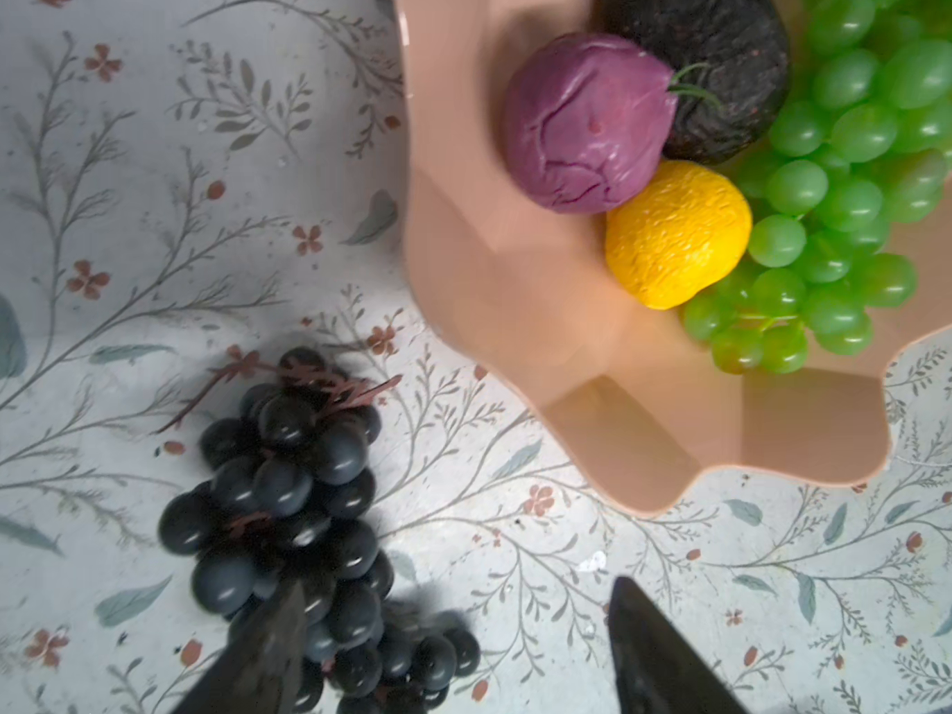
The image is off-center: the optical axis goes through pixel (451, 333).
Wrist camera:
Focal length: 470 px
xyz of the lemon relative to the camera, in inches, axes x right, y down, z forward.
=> 3.2, -1.4, 6.6
